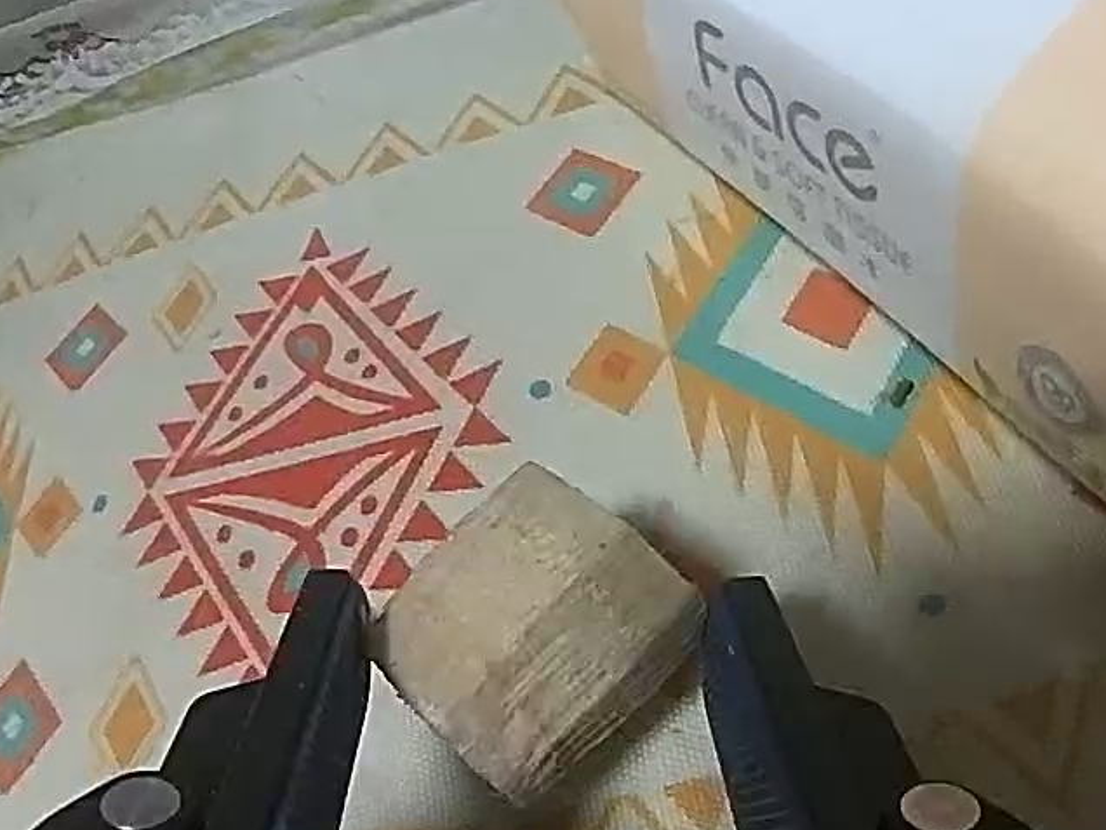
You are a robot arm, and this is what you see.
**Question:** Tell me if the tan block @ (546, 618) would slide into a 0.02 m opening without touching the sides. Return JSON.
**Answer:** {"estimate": false}

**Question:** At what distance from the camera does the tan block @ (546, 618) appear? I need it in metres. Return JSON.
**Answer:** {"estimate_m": 0.115}

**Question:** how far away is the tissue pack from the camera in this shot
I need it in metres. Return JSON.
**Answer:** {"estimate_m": 0.103}

